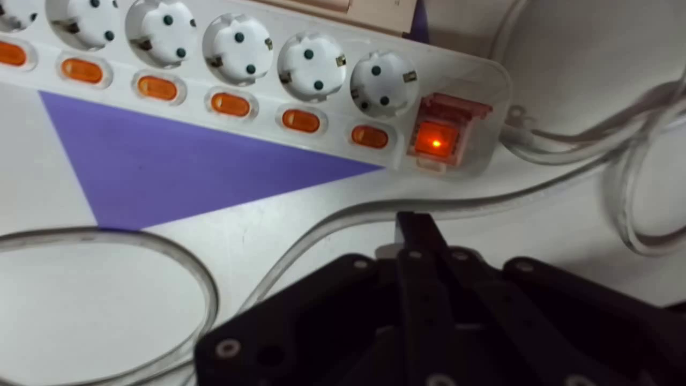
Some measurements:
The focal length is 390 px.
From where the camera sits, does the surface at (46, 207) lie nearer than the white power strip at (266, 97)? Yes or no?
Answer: No
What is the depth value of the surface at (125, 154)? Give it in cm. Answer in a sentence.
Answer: Along the camera's viewing axis, the surface at (125, 154) is 27.2 centimeters out.
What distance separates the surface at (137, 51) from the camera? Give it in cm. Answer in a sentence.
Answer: The camera is separated from the surface at (137, 51) by 22.3 centimeters.
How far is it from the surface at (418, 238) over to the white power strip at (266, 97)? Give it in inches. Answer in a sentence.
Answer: The distance of the surface at (418, 238) from the white power strip at (266, 97) is about 5.3 inches.
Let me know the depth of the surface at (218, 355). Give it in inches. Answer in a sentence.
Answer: Measured from the camera, the surface at (218, 355) is 3.3 inches away.
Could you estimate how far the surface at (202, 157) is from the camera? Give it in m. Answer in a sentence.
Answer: From the lens, the surface at (202, 157) is about 0.274 meters away.
